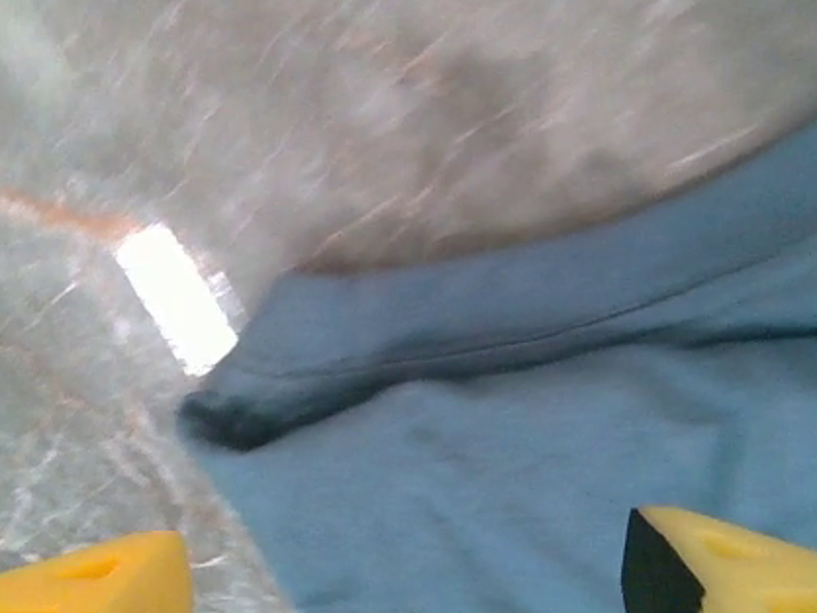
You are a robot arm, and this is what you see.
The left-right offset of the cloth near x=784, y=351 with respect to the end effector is 7 cm to the right.
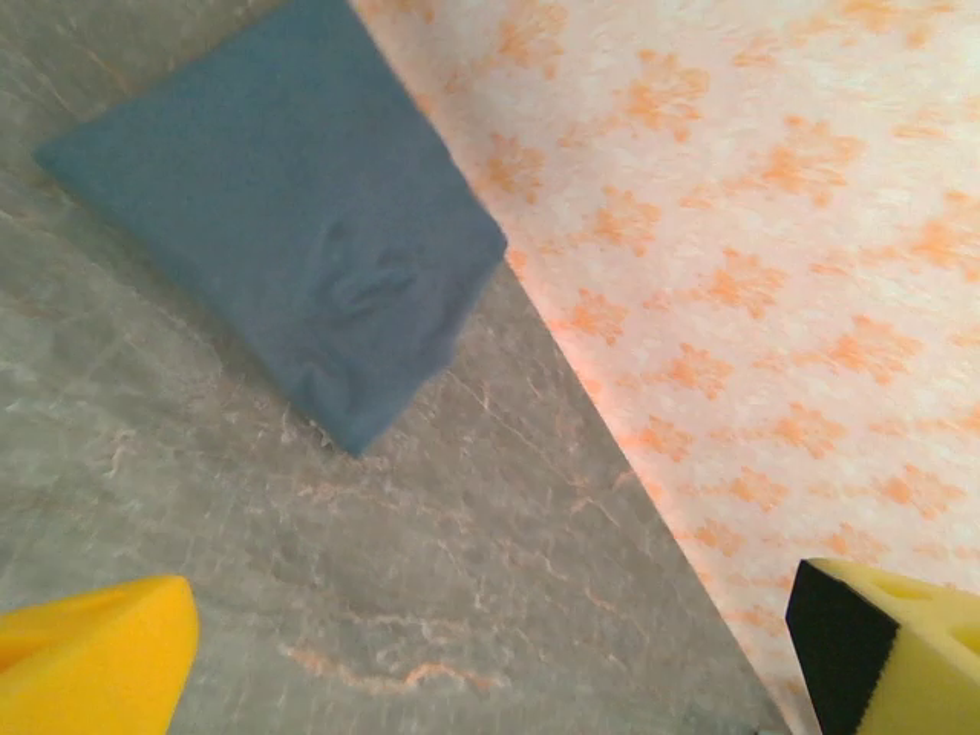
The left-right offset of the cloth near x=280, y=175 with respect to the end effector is 11 cm to the left.
